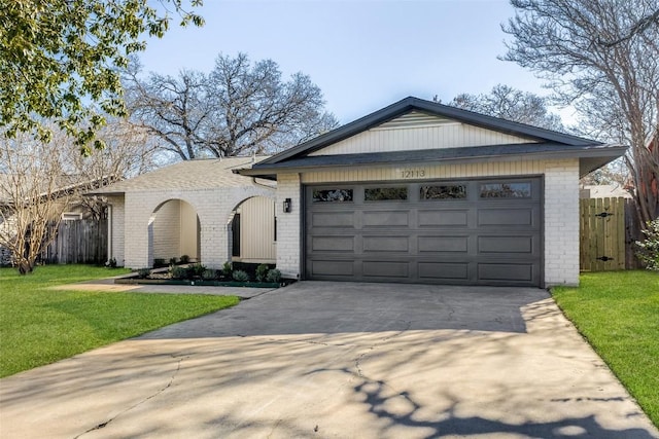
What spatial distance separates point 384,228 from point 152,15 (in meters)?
6.23

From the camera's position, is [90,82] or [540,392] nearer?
[540,392]

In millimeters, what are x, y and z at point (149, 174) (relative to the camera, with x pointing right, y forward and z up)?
(-6429, 16109, 1621)

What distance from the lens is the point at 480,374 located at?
163 inches

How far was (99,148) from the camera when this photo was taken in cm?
716

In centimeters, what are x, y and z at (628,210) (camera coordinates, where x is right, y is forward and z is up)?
(843, 1269, 26)

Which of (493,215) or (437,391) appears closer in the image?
(437,391)

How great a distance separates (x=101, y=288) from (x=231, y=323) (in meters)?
5.23

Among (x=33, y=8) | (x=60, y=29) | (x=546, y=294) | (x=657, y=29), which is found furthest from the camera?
(x=657, y=29)

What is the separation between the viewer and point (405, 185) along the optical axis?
1026 centimetres

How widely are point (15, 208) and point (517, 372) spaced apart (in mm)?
13886

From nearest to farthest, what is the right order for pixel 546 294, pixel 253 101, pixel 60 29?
pixel 60 29, pixel 546 294, pixel 253 101

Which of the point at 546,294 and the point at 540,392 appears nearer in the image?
the point at 540,392

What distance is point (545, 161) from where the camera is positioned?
9148 mm

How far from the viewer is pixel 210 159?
58.5ft

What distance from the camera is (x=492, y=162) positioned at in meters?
9.37

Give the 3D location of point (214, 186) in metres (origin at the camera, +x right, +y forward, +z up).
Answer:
(-3.56, 13.95, 1.02)

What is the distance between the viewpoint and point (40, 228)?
1310 centimetres

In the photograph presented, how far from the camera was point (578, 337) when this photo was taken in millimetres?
5391

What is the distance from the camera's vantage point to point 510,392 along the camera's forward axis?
12.2 feet

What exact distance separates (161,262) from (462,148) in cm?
1084

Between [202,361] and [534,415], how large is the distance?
3.14 m

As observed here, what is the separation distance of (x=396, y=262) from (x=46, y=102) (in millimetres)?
7315
